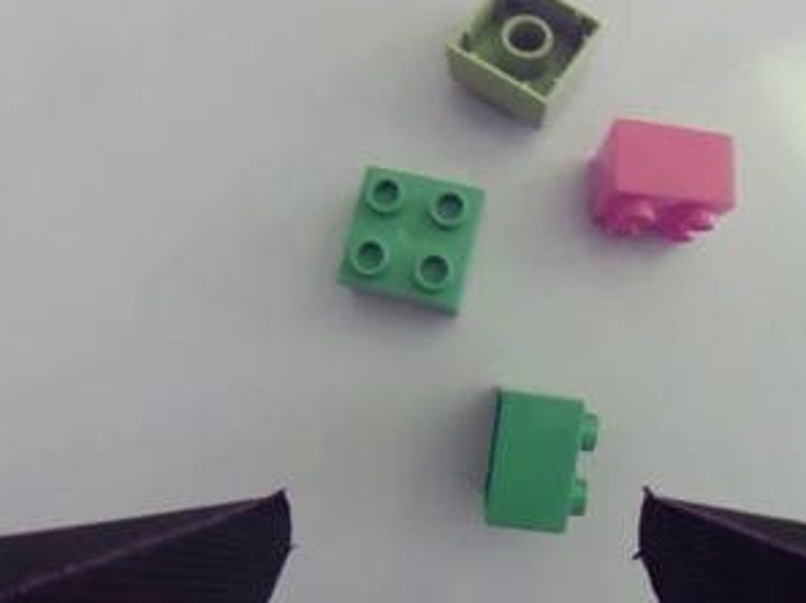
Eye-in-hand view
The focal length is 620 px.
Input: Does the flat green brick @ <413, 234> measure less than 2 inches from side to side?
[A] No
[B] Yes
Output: B
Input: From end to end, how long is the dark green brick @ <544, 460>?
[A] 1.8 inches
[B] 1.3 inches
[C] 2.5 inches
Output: B
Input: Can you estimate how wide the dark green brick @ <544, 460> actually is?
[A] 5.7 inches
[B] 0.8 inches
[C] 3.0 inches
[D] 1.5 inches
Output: B
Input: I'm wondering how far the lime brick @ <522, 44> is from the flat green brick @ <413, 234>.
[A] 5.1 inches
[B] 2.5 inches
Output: B
